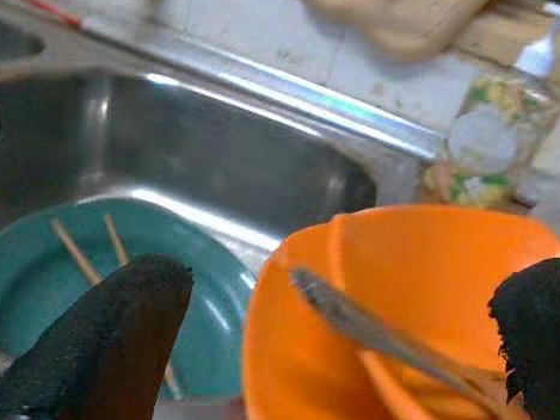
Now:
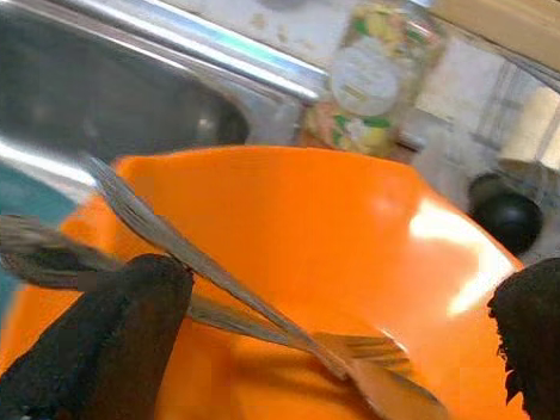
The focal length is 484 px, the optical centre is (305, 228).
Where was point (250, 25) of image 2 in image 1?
[370, 94]
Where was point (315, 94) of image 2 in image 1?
[432, 155]
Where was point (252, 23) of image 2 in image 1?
[372, 92]
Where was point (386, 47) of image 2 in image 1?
[504, 113]
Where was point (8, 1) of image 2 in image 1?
[178, 84]
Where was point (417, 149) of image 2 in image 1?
[531, 205]
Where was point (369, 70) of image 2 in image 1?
[488, 134]
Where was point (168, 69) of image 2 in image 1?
[305, 136]
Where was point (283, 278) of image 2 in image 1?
[431, 317]
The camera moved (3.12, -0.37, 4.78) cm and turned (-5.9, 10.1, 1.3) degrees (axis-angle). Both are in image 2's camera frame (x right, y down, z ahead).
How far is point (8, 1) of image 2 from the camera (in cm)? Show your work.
Match in image 1: (178, 84)
Lens distortion: small
With the camera's turn undone = (178, 84) rotated by (5.9, -10.1, -1.3) degrees = (70, 20)
Parallax in x = 70 − 8 = 62 px
Pixels from centre = 70 − 305 = -235 px
Depth = (focal length × move right − pixels from centre × move ahead) / parallax = (484 × 3.12 − (-235) × 4.78) / 62 = (1510.08 − (-1123.3)) / 62 = 2633.38 / 62 = 42.5 cm
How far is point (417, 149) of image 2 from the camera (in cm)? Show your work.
Match in image 1: (531, 205)
Lens distortion: small
With the camera's turn undone = (531, 205) rotated by (5.9, -10.1, -1.3) degrees = (435, 154)
Parallax in x = 435 − 417 = 18 px
Pixels from centre = 435 − 305 = 130 px
Depth = (focal length × move right − pixels from centre × move ahead) / parallax = (484 × 3.12 − 130 × 4.78) / 18 = (1510.08 − 621.4) / 18 = 888.68 / 18 = 49.4 cm
